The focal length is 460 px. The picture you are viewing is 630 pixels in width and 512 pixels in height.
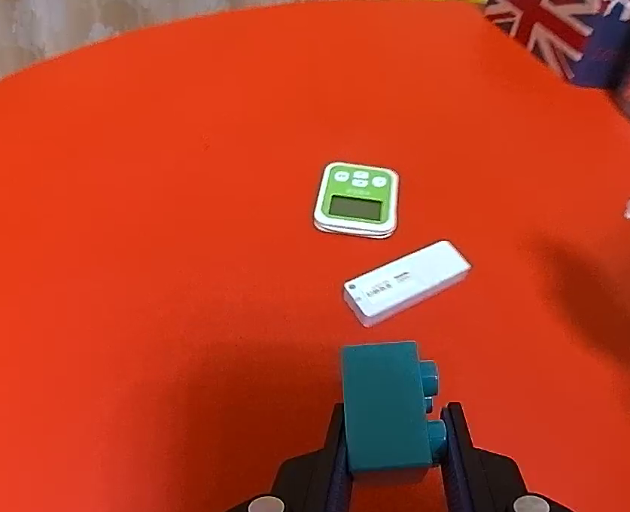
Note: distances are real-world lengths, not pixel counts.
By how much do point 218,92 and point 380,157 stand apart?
13.3cm

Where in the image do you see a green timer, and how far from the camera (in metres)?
(357,199), 0.235 metres

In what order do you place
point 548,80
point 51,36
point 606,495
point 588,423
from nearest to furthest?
point 606,495
point 588,423
point 548,80
point 51,36

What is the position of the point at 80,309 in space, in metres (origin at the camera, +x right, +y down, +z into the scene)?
(-0.113, 0.022, 0.199)

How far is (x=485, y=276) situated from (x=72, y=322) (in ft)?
0.652

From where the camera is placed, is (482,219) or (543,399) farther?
(482,219)

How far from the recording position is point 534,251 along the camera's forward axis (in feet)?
0.736

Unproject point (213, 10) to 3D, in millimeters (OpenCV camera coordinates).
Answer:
(-284, -633, 1061)

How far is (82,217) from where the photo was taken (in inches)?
9.36

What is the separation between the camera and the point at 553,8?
346 mm

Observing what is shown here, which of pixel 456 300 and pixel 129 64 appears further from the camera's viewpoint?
pixel 129 64

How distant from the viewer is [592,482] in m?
0.145

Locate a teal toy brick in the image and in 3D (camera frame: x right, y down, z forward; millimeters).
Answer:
(388, 402), at (17, 34, 102)

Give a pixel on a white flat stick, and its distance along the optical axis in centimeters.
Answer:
(406,281), 19.9 centimeters

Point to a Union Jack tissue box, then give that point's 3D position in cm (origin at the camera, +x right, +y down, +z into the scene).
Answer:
(557,11), at (20.9, -23.5, 34.3)

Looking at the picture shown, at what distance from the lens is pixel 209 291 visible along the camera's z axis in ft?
0.676

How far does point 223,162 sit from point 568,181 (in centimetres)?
21.5

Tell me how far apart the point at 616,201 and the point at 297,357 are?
0.752 ft

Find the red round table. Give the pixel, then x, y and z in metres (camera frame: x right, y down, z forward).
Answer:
[92,248], at (-0.117, -0.006, 0.223)

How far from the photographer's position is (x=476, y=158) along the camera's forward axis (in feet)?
0.895

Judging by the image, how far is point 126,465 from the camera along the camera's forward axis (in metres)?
0.154

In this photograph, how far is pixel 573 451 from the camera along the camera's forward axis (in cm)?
15.5
